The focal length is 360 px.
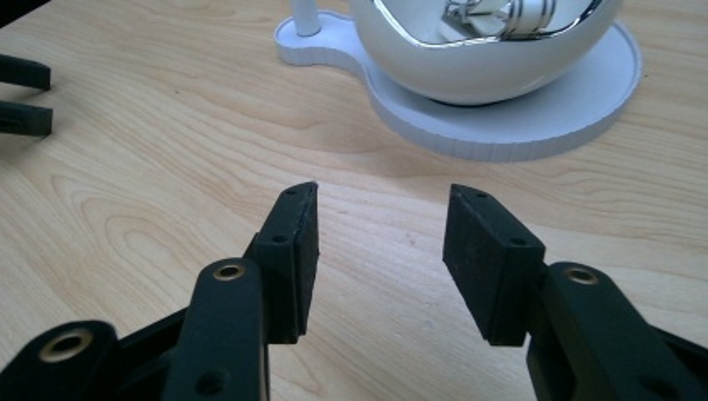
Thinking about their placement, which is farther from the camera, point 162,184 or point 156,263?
point 162,184

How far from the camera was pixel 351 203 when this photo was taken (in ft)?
0.666

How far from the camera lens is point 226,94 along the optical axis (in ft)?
0.928

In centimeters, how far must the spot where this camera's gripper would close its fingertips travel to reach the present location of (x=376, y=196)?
9.1

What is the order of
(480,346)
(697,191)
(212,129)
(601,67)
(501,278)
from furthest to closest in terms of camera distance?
(212,129) > (601,67) > (697,191) > (480,346) > (501,278)

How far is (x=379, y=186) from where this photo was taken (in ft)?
0.678

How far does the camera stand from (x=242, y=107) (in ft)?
0.883

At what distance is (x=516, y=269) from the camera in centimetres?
7.3

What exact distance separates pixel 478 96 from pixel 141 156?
0.227 m

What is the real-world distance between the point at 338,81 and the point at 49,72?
0.890 ft

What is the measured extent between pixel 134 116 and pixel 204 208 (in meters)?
0.130

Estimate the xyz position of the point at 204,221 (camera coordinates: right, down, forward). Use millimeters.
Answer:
(-87, 12, 213)

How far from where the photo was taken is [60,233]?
0.226 meters

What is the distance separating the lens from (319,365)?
0.157 m

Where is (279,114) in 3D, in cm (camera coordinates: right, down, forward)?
(-5.2, -6.1, 25.8)

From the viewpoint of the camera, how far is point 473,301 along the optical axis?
86 millimetres

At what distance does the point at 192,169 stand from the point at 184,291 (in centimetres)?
8.7

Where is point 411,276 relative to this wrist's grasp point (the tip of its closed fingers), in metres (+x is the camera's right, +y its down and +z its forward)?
(0.019, 0.030, 0.060)

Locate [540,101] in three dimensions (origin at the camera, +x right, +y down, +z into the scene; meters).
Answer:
(0.107, -0.057, 0.206)

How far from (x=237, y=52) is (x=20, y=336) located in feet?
0.815

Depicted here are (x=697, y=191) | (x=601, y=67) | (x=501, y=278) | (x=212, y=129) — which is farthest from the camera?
(x=212, y=129)

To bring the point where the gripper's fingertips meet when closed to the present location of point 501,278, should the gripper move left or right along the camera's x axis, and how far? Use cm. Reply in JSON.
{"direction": "right", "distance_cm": 2.2}

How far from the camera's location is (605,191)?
0.183 meters

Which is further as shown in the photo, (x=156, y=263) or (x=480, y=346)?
(x=156, y=263)

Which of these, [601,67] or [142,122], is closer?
[601,67]

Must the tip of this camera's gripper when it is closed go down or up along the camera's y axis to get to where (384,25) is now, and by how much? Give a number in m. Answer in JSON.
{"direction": "up", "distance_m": 0.087}

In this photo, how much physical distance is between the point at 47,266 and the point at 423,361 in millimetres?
221
